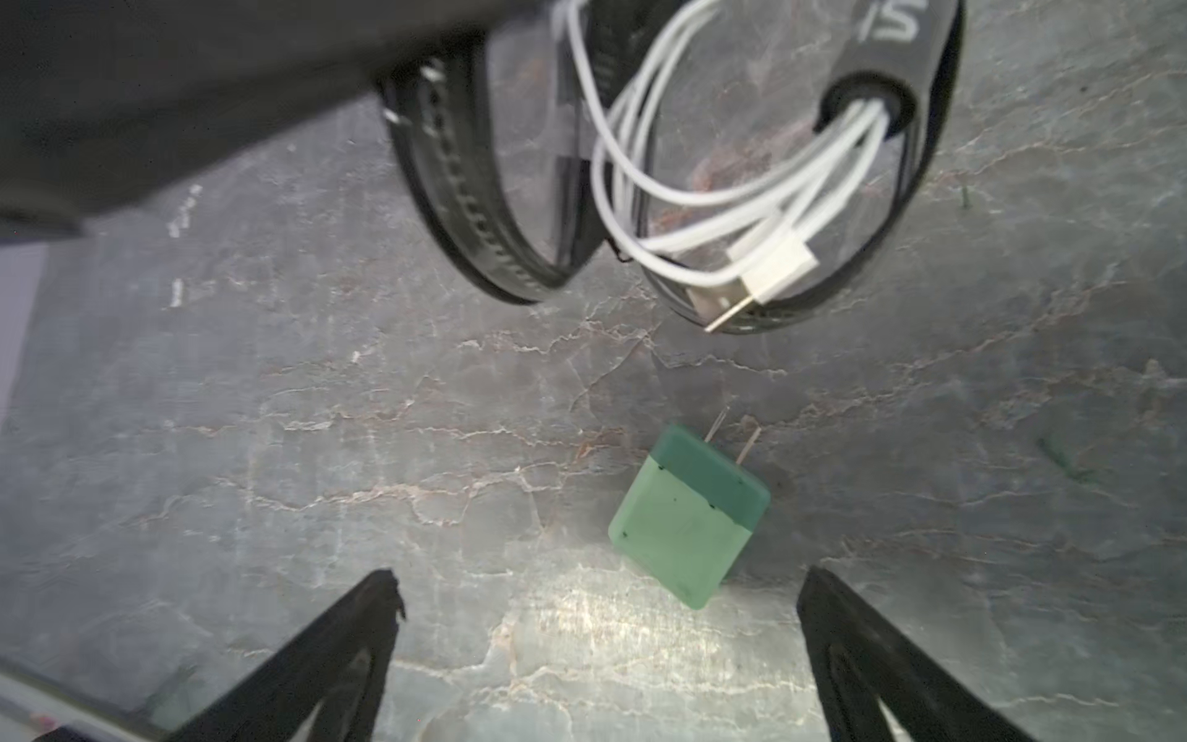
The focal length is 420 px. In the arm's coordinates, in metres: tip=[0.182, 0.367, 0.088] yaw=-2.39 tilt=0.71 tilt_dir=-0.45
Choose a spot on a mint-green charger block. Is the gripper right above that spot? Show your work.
Mint-green charger block: pixel (686, 519)
Going straight down, the gripper lands at: (645, 544)
Error right in the image ≈ 0.015 m
Error up in the image ≈ 0.009 m
Image right, in the arm's axes = (cos(yaw), sin(yaw)) = (cos(-2.39), sin(-2.39)) = (-0.731, -0.683)
Image up, in the arm's axes = (-sin(yaw), cos(yaw)) = (0.683, -0.731)
Move = error right * image right + error up * image up = 0.015 * (-0.731, -0.683) + 0.009 * (0.683, -0.731) = (-0.005, -0.017) m
Goal = tip + move = (0.182, 0.367) + (-0.005, -0.017) = (0.177, 0.350) m
Distance to move = sqrt((-0.005)^2 + (-0.017)^2) = 0.018 m
Lined up (within 0.02 m)? 0.018 < 0.02, so yes
